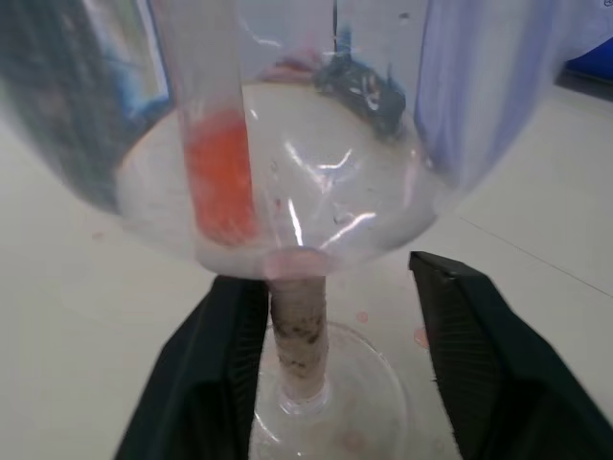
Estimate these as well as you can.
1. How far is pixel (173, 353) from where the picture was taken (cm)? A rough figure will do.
Maybe 6 cm.
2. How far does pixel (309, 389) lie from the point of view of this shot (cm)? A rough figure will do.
Around 12 cm.
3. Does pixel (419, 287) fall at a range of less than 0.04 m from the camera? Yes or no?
no
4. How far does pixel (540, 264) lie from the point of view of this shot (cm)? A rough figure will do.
Pixel (540, 264) sits about 17 cm away.
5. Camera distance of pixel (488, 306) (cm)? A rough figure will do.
Somewhere near 7 cm.
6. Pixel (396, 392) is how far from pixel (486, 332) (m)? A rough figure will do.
I'd say 0.07 m.
